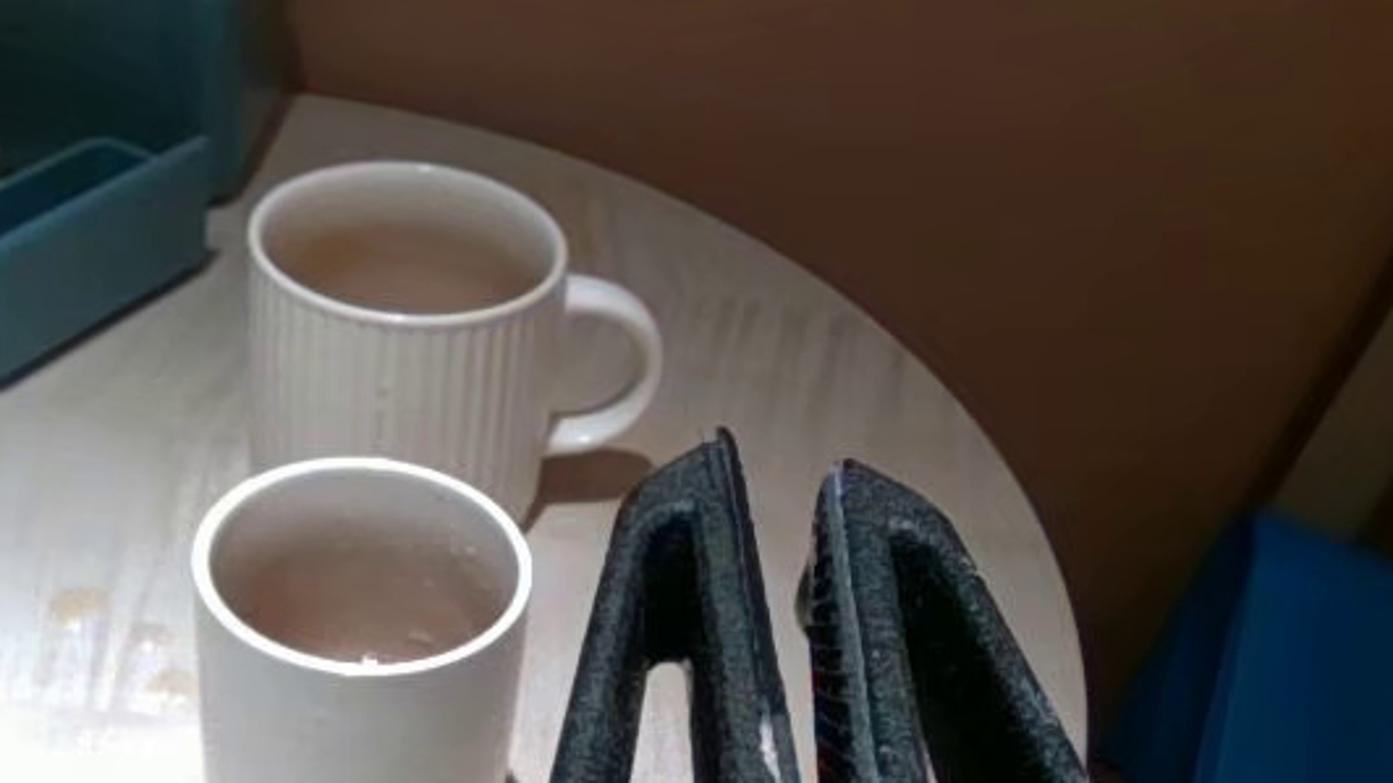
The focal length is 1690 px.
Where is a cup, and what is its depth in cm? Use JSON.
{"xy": [375, 320], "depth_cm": 45.4}
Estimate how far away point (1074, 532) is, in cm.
96.6
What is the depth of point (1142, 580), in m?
0.988
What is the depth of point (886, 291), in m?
0.852
